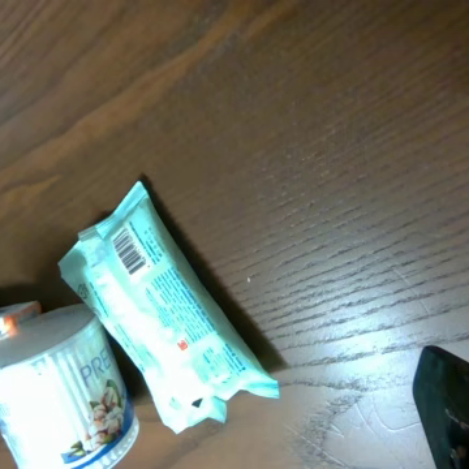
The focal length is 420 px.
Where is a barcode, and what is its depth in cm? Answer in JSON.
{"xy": [133, 259], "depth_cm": 23.1}
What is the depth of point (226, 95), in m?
0.202
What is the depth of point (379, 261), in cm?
19.1
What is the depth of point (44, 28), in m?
0.238
